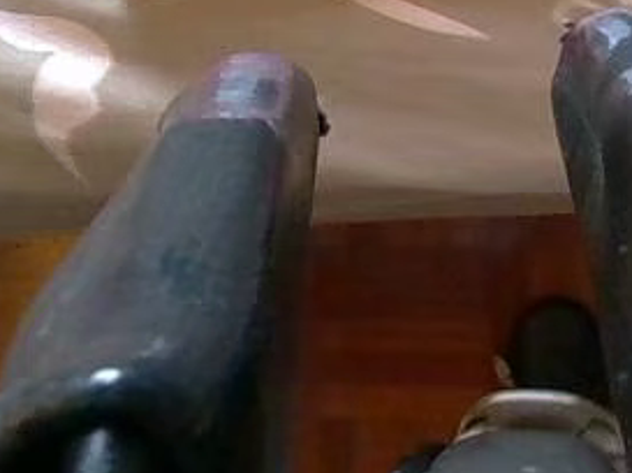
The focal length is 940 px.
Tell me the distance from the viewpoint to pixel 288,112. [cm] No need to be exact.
8 centimeters
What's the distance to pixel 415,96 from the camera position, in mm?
252 millimeters
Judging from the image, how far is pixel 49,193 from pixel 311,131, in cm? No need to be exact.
24 centimeters
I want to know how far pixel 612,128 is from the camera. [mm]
75 millimeters
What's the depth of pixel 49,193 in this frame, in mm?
310 millimeters
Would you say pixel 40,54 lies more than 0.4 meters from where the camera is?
No
